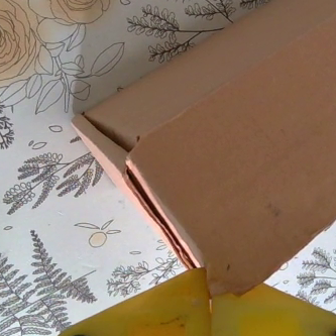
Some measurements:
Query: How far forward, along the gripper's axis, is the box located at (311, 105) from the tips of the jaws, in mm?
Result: 26 mm
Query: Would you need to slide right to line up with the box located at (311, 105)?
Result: yes
